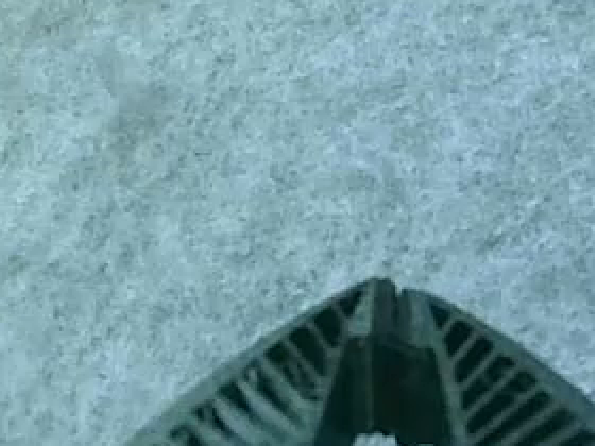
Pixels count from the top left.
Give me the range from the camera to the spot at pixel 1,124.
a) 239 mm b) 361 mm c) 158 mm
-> a
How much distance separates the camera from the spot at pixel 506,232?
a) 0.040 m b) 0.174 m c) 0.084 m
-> b
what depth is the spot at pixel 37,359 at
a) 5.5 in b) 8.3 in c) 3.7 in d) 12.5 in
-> b
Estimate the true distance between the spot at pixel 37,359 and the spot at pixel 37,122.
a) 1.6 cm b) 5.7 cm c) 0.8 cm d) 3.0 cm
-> b
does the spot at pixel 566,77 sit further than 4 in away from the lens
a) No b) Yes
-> b
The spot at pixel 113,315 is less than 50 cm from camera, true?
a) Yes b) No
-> a
